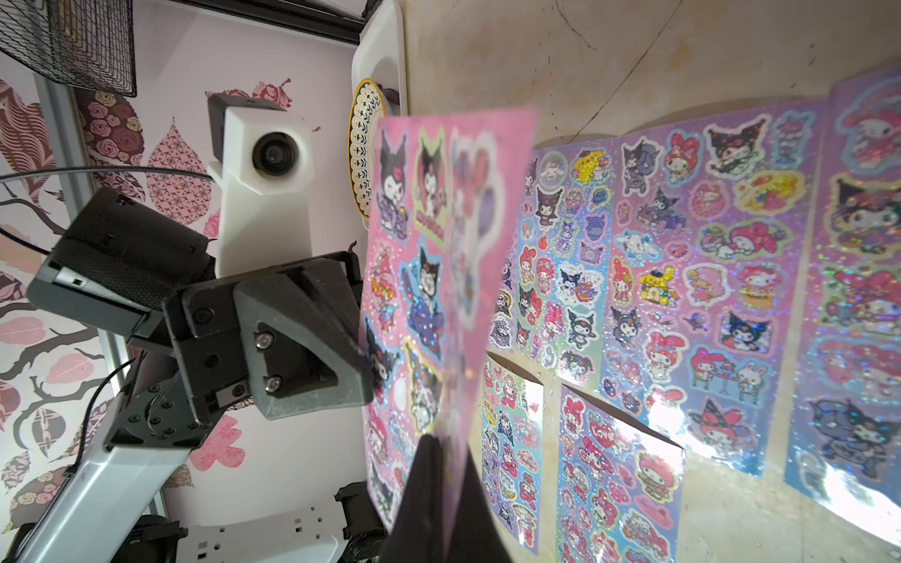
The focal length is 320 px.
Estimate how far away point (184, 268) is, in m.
0.199
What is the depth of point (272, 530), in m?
0.399
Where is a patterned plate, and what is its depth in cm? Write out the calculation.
Location: (367, 110)
Opposite edges: (354, 198), (372, 81)
Apparent size = √((372 - 354)² + (198 - 81)²) = 118 px
Physical size ≈ 19.2 cm
Distance = focal length · physical size / apparent size = 320 · 19.2 / 118 = 52.1 cm
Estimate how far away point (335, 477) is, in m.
0.813
